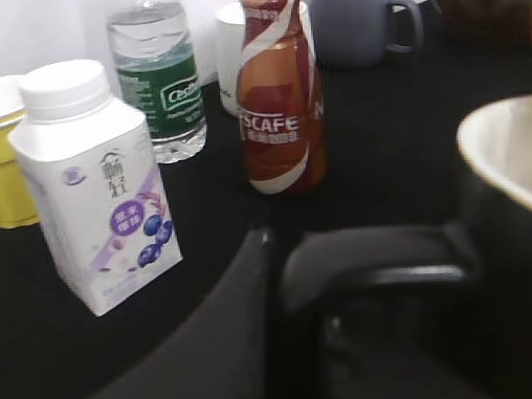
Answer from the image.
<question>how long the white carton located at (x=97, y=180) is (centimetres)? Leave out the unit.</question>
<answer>12.4</answer>
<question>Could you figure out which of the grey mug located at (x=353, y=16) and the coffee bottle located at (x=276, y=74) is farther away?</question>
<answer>grey mug</answer>
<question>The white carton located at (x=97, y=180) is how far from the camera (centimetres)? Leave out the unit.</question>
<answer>24.1</answer>
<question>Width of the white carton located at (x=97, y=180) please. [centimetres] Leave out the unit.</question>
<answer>6.2</answer>
